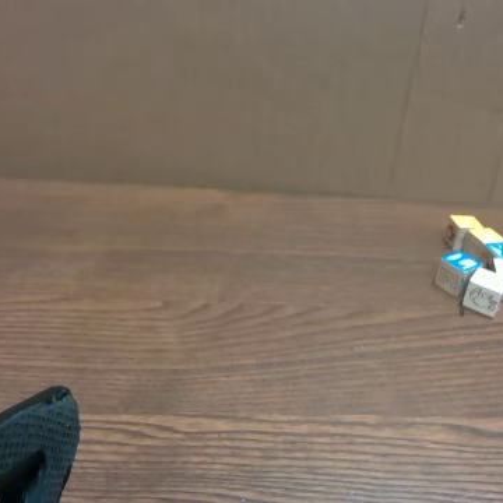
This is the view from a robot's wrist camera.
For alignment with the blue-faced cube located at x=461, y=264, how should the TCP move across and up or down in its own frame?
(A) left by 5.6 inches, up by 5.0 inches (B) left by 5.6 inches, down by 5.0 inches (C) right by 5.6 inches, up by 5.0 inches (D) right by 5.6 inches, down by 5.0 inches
D
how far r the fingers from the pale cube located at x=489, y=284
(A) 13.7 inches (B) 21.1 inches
A
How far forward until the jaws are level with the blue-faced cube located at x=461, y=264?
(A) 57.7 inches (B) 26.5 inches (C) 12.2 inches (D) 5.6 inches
C
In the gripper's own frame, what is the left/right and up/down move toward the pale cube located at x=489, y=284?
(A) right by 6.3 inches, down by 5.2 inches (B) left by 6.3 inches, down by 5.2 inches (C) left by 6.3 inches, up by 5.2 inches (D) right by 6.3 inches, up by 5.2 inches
A
